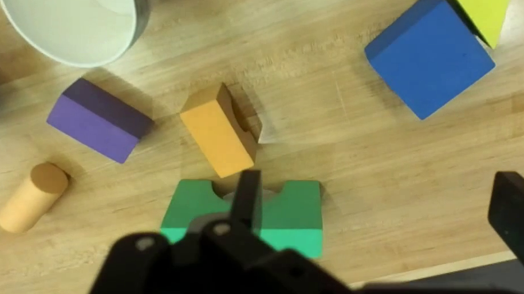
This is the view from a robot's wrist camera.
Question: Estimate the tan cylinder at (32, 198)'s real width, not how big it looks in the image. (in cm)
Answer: 3.7 cm

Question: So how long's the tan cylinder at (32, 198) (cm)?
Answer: 8.6 cm

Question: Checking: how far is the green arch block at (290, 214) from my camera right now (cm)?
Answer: 40.8 cm

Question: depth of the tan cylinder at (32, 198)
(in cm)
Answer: 42.5 cm

